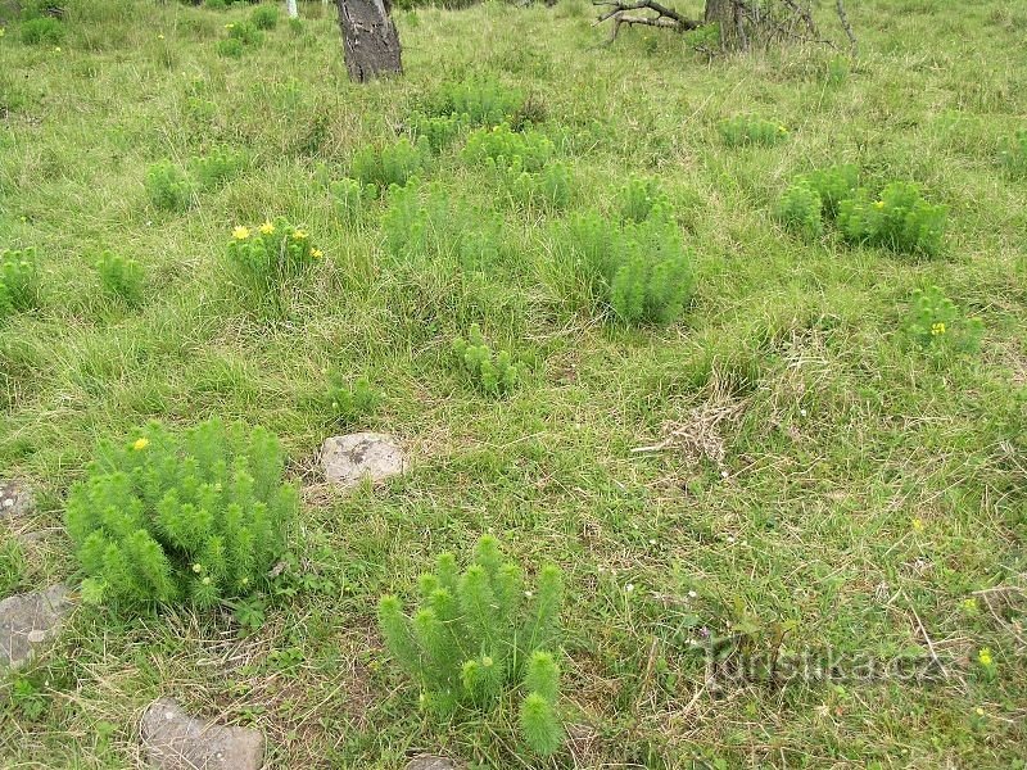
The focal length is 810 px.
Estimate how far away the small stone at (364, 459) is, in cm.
328.5
